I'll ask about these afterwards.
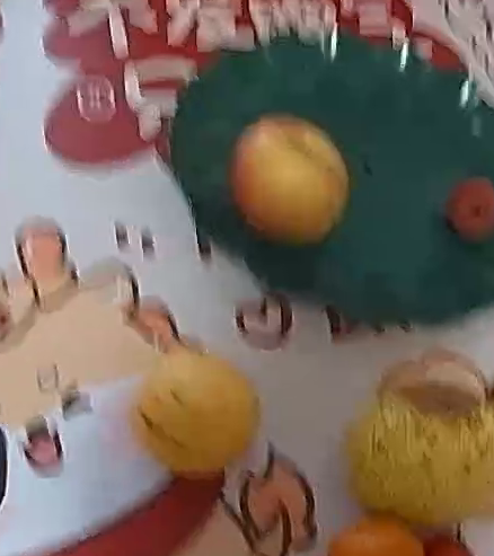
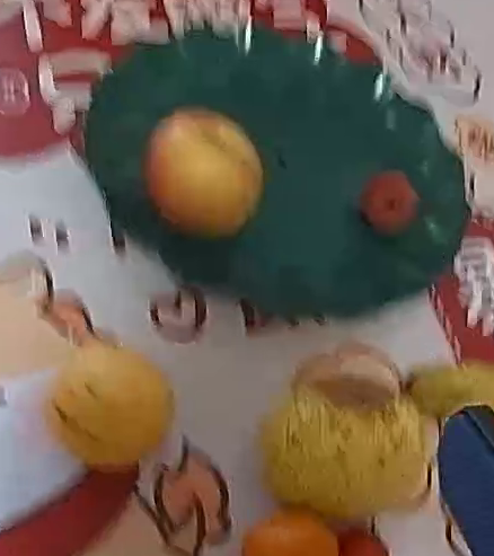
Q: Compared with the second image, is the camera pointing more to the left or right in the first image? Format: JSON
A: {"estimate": "left"}
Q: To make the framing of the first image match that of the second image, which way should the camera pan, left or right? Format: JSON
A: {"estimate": "right"}
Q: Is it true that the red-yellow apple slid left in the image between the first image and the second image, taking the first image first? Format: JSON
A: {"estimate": "yes"}
